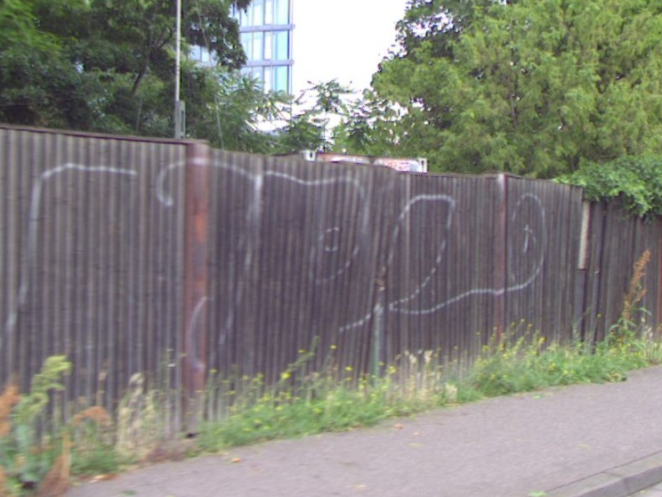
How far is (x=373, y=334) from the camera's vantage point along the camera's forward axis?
7.63 metres

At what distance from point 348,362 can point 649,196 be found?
4.90 meters

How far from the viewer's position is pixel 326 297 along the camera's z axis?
23.5 feet

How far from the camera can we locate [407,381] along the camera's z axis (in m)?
7.95

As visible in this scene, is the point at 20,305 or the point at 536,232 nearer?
the point at 20,305

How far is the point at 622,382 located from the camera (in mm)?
8998

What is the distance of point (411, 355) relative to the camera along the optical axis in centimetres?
807

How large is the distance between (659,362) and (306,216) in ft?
18.0

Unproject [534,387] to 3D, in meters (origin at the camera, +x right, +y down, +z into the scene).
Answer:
(1.89, 1.26, 8.52)

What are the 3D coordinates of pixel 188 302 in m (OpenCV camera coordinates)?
(-1.03, 0.37, 6.22)

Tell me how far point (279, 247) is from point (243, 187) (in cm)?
59

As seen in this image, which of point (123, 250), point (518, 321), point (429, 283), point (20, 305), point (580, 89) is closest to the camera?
point (20, 305)

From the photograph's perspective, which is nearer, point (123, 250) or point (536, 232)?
point (123, 250)

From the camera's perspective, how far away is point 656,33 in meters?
16.4

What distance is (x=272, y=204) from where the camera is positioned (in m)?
6.70

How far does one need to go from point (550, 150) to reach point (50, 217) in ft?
36.7

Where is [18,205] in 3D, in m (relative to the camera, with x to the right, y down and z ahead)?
(-1.90, -0.25, 5.21)

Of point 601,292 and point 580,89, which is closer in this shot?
point 601,292

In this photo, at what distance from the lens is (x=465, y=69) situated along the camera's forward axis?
18462 millimetres

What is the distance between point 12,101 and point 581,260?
757 inches

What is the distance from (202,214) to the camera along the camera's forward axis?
6.28m

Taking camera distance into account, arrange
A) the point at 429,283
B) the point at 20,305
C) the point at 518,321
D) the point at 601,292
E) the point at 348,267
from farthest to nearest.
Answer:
1. the point at 601,292
2. the point at 518,321
3. the point at 429,283
4. the point at 348,267
5. the point at 20,305

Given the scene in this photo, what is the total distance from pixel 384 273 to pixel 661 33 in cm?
1086
